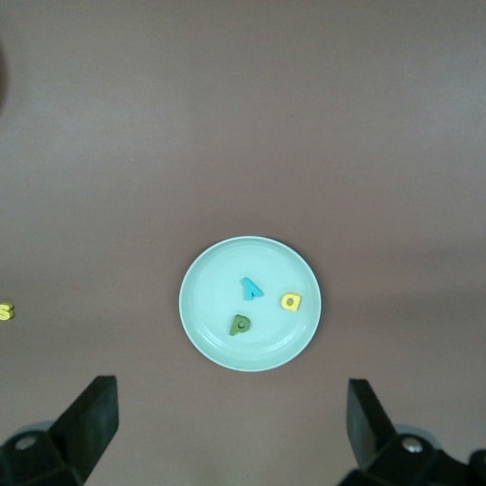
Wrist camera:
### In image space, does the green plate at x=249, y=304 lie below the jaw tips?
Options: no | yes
no

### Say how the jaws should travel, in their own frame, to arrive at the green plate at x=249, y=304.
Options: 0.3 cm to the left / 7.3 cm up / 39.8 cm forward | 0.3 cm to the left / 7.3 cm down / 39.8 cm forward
0.3 cm to the left / 7.3 cm down / 39.8 cm forward

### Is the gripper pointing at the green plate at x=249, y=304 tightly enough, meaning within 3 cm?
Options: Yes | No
No

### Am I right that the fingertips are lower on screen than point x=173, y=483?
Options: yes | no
no

